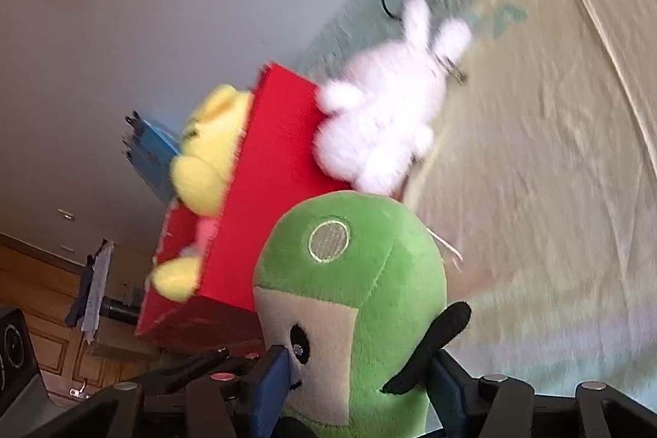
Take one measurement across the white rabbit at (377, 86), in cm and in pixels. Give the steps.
Actual span: about 7.6 cm
Edges: (343, 68), (433, 118)
Span in pixels = sqrt((433 - 343)^2 + (118 - 68)^2) = 103 px
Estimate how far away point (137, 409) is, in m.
0.075
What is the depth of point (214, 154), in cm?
29.0
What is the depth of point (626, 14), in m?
0.206
